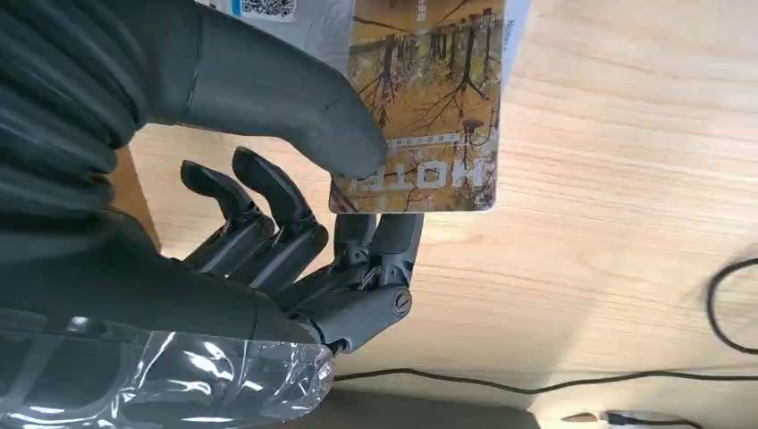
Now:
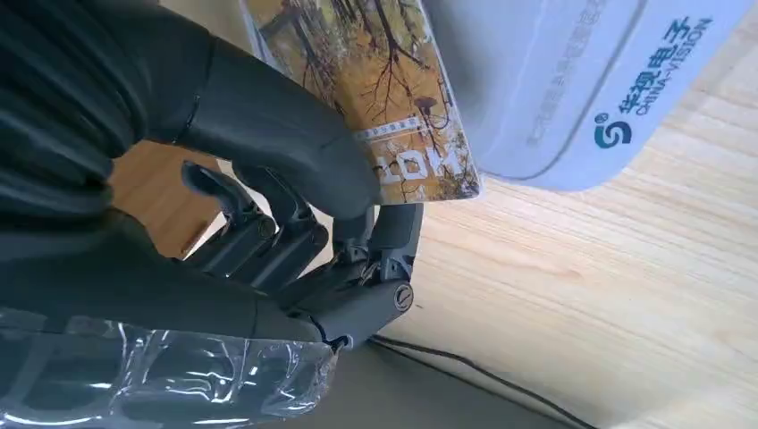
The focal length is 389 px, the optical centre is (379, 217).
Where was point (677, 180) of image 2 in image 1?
[521, 138]
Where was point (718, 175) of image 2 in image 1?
[541, 129]
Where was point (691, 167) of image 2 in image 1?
[526, 127]
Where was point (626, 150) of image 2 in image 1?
hidden
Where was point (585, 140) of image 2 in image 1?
hidden
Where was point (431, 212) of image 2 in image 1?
hidden
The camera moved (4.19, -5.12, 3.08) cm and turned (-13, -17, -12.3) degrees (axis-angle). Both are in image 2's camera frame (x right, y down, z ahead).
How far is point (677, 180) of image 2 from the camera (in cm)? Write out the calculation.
Match in image 1: (521, 138)
Lens distortion: small
Corrected for the turn = (521, 138) rotated by (13, 17, 12.3) degrees = (720, 71)
Disparity in y = 71 - 180 = -109 px
Pixels from centre = 71 - 217 = -146 px
Depth = (focal length · move down - pixels from centre · move ahead) / disparity = (389 · (-5.12) - (-146) · 3.08) / (-109) = (-1991.68 - (-449.68)) / (-109) = -1542 / (-109) = 14.1 cm
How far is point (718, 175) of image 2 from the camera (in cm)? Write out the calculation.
Match in image 1: (541, 129)
Lens distortion: small
Corrected for the turn = (541, 129) rotated by (13, 17, 12.3) degrees = (756, 63)
Disparity in y = 63 - 175 = -112 px
Pixels from centre = 63 - 217 = -154 px
Depth = (focal length · move down - pixels from centre · move ahead) / disparity = (389 · (-5.12) - (-154) · 3.08) / (-112) = (-1991.68 - (-474.32)) / (-112) = -1517.36 / (-112) = 13.5 cm
